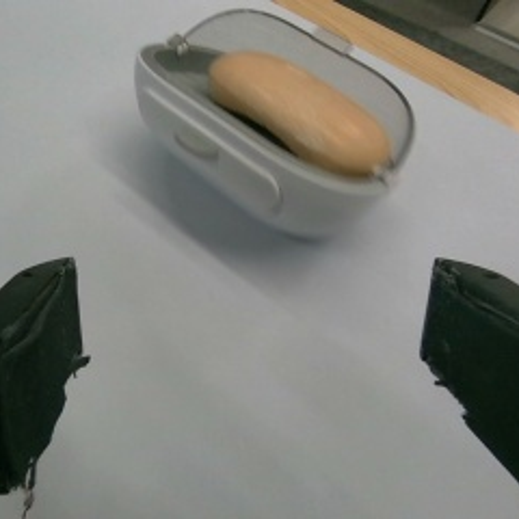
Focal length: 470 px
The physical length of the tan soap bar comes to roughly 8 cm.
